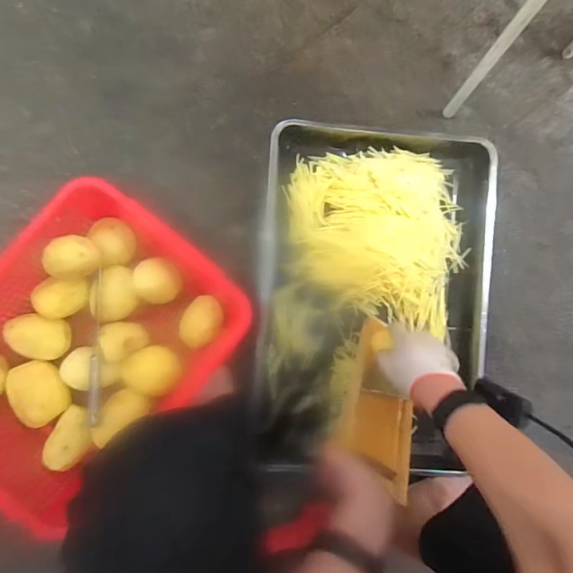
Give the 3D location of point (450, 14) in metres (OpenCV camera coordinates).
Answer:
(0.298, -0.493, 0.727)

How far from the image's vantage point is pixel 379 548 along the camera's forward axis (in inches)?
14.64

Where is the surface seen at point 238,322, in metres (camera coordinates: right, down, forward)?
(-0.073, 0.054, 0.606)

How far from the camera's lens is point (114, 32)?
0.671 m

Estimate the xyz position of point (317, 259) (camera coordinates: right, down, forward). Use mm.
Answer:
(52, -45, 665)

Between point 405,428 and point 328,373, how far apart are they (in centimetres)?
16.1

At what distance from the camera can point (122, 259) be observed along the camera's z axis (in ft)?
1.959

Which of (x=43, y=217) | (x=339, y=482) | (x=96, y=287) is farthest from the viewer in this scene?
(x=96, y=287)

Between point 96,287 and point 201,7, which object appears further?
point 201,7

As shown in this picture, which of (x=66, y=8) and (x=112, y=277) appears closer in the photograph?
(x=112, y=277)

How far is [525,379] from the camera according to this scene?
2.356 feet

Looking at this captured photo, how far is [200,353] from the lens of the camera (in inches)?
23.90

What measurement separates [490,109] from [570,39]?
0.189m

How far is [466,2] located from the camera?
0.729 meters

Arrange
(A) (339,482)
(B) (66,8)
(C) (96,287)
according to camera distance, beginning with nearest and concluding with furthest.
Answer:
1. (A) (339,482)
2. (C) (96,287)
3. (B) (66,8)

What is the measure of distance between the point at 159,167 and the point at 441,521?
68.5 cm

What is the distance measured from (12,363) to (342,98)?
0.680 metres

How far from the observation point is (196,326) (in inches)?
23.60

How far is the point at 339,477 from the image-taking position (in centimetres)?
43.5

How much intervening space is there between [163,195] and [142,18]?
0.308 m

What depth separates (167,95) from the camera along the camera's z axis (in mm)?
678

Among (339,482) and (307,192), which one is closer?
(339,482)

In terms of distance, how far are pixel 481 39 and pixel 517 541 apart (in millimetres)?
782
